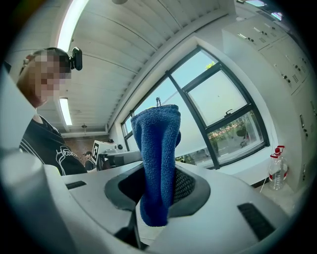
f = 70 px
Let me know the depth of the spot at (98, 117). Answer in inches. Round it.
98 in

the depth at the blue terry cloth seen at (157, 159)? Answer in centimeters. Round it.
8 cm

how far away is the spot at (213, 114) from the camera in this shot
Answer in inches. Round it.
43 in

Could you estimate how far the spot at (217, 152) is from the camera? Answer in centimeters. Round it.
108 cm

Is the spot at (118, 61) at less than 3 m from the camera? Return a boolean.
true

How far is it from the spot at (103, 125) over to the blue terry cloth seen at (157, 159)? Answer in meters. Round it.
4.07 m

